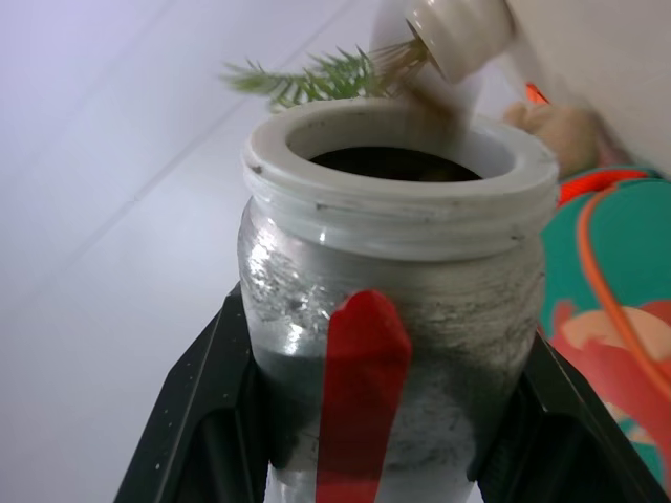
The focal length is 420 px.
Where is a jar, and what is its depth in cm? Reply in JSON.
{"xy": [453, 250], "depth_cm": 5.2}
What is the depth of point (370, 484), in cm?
6.4
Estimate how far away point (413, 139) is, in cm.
7.3
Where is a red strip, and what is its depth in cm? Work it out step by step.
Location: (371, 398)
Opposite edges: (323, 394), (400, 401)
Size in pixels = sqrt((400 - 323)^2 + (401 - 394)^2) = 77 px
Actual size: about 1.1 cm
Distance = focal length * actual size / size in pixels = 420 * 1.1 / 77 = 6.0 cm
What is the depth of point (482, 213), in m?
0.052
